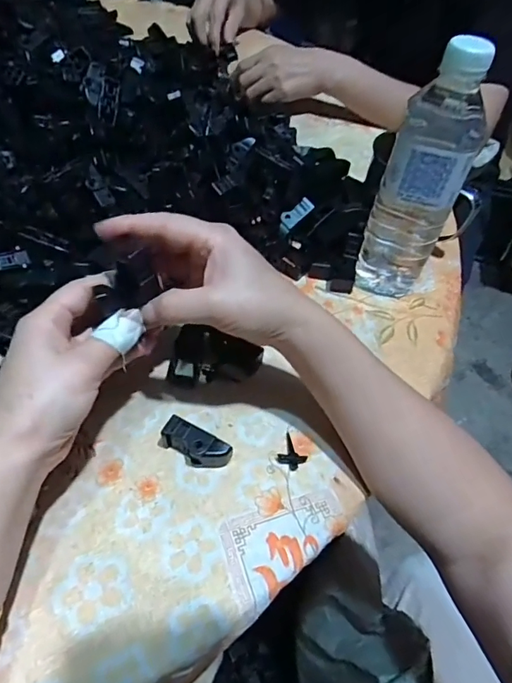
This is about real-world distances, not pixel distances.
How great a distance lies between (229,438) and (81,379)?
0.134 metres

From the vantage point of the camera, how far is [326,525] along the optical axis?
323 mm

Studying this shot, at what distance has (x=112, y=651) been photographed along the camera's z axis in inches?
10.61

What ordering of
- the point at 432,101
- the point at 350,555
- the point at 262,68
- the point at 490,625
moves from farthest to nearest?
the point at 262,68 > the point at 350,555 > the point at 432,101 > the point at 490,625

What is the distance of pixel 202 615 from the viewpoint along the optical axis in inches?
11.19

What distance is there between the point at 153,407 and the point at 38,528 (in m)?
0.110

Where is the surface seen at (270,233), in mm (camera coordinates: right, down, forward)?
(15, -110, 489)

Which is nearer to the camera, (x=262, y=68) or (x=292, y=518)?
(x=292, y=518)

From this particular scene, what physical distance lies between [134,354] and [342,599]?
0.412 metres

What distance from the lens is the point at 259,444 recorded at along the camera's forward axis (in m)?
0.355

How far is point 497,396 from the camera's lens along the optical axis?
4.646 feet

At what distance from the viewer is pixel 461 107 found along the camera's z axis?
336 mm

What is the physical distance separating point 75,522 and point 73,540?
0.037ft

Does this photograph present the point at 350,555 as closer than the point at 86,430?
No

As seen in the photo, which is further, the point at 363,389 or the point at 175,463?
the point at 175,463

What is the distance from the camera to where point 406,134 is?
36.0 cm

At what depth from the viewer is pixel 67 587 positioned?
288mm

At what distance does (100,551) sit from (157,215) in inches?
8.38

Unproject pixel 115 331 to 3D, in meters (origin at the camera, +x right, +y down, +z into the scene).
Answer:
(-0.083, -0.006, 0.286)

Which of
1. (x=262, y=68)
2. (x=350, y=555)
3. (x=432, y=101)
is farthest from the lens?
(x=262, y=68)

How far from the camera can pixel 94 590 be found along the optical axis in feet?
0.944

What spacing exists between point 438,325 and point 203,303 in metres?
0.264

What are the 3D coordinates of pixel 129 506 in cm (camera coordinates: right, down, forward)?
(-8.4, 11.0, 32.1)
